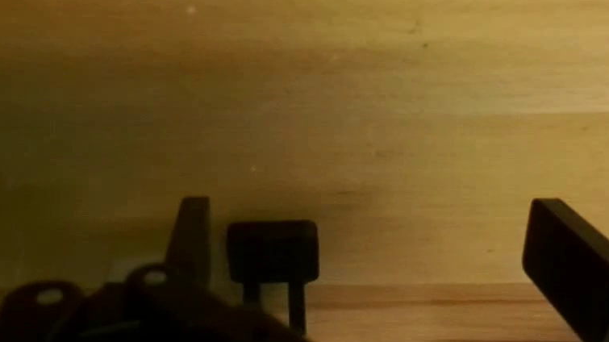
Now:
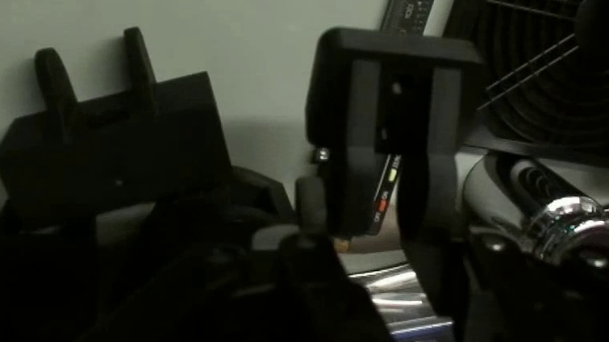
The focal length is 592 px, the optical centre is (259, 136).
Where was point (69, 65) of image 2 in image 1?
out of view
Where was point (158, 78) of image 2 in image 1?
out of view
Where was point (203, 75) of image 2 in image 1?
out of view
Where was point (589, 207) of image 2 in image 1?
out of view
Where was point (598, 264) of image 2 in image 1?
on the gripper
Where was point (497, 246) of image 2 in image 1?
on the gripper
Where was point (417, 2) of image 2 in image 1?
out of view
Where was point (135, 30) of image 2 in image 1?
out of view
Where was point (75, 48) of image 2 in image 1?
out of view
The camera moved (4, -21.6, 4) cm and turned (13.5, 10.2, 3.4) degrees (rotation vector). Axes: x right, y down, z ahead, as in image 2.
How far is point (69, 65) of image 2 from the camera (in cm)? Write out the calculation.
Match in image 1: out of view, so can't triangulate
Depth ≈ 21.8 cm
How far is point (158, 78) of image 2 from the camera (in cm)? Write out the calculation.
Match in image 1: out of view, so can't triangulate
Depth ≈ 22.6 cm
